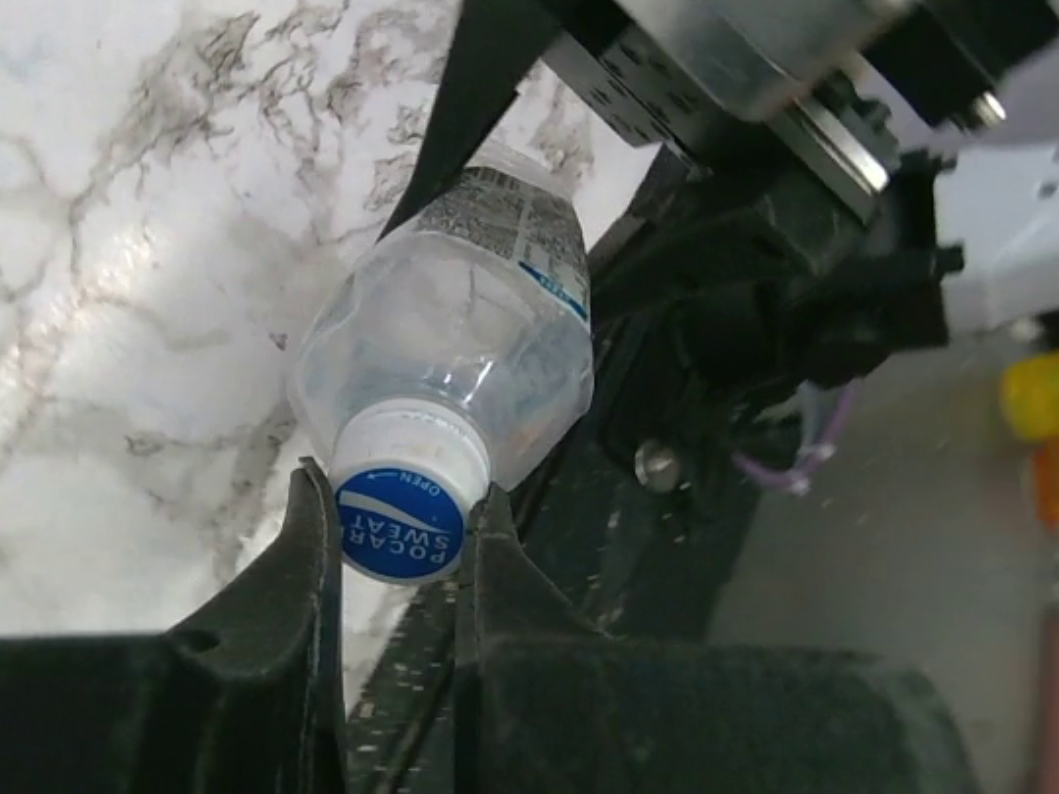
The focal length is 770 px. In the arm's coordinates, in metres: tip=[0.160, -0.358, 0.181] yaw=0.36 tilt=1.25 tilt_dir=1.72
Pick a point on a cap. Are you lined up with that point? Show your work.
Cap: at (410, 471)
Spot straight below the gripper: (202, 571)
Error right in the picture ≈ -0.010 m (measured in the arm's xy plane; from this camera angle, the point appears right of the landing spot)
Error up in the picture ≈ 0.003 m
Picture right, in the arm's axes = (cos(yaw), sin(yaw)) = (cos(0.36), sin(0.36)) = (0.936, 0.352)
Picture up, in the arm's axes = (-sin(yaw), cos(yaw)) = (-0.352, 0.936)
Move = error right × picture right + error up × picture up = -0.010 × (0.936, 0.352) + 0.003 × (-0.352, 0.936) = (-0.010, -0.001) m
Goal = tip + move = (0.160, -0.358) + (-0.010, -0.001) = (0.150, -0.359) m
Length of the move = √((-0.010)² + (-0.001)²) = 0.010 m
Lined up (within 0.02 m)? 0.010 < 0.02, so yes
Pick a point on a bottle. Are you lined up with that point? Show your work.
Bottle: at (440, 375)
Spot straight below the gripper: (202, 571)
Error right in the picture ≈ 0.004 m
Error up in the picture ≈ 0.026 m
Picture right, in the arm's axes = (cos(yaw), sin(yaw)) = (cos(0.36), sin(0.36)) = (0.936, 0.352)
Picture up, in the arm's axes = (-sin(yaw), cos(yaw)) = (-0.352, 0.936)
Move = error right × picture right + error up × picture up = 0.004 × (0.936, 0.352) + 0.026 × (-0.352, 0.936) = (-0.005, 0.026) m
Goal = tip + move = (0.160, -0.358) + (-0.005, 0.026) = (0.155, -0.332) m
Length of the move = √((-0.005)² + 0.026²) = 0.026 m
Lined up (within 0.02 m)? 0.026 ≥ 0.02, so no
